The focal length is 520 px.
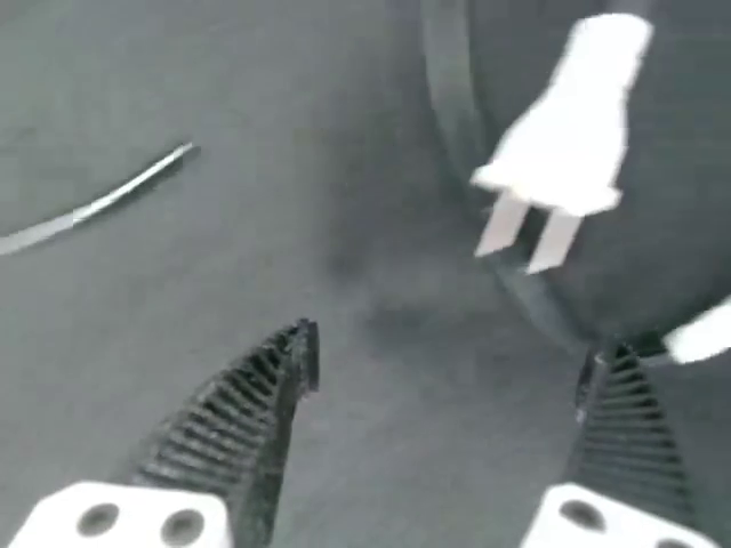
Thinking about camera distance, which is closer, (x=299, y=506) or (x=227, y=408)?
(x=227, y=408)

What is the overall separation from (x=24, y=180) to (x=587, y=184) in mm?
134

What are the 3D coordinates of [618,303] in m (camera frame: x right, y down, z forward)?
(0.062, 0.009, 0.124)

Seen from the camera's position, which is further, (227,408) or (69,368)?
(69,368)

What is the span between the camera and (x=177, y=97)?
124 mm

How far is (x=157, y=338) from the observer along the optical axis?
141 millimetres

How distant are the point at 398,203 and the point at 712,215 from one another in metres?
0.070

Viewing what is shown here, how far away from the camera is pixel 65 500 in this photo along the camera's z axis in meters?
0.075

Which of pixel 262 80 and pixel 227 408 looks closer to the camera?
pixel 227 408

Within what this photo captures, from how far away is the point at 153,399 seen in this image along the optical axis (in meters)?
0.146

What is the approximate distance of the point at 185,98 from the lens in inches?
4.89

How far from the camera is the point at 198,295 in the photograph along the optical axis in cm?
13.7

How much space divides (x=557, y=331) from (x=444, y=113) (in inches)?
2.34

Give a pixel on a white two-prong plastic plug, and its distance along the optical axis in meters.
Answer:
(565, 142), 0.107 meters

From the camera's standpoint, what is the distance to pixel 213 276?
0.135 meters

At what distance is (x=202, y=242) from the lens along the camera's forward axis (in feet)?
0.437

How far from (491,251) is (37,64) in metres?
0.117

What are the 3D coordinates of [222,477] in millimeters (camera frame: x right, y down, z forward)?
(-22, 34, 84)
